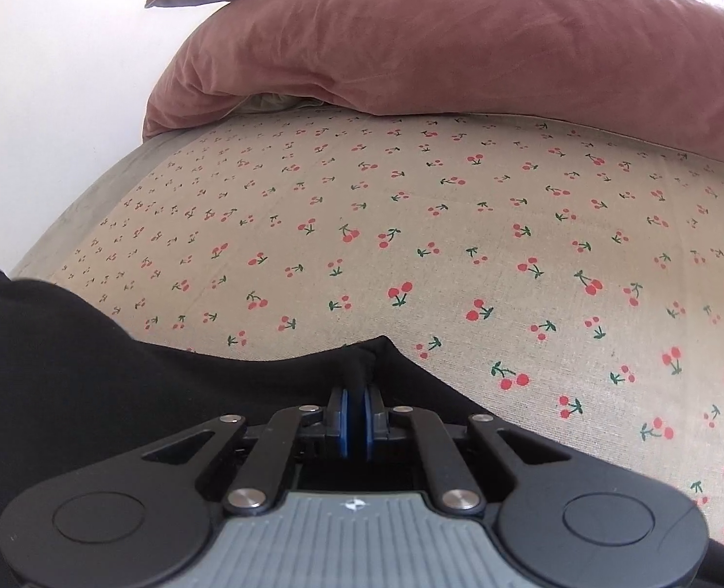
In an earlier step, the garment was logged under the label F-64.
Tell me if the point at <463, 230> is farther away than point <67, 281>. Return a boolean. false
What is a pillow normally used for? Supporting the head during rest
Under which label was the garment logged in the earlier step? Label F-64
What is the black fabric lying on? The black fabric is lying on a light sheet with a cherry print.
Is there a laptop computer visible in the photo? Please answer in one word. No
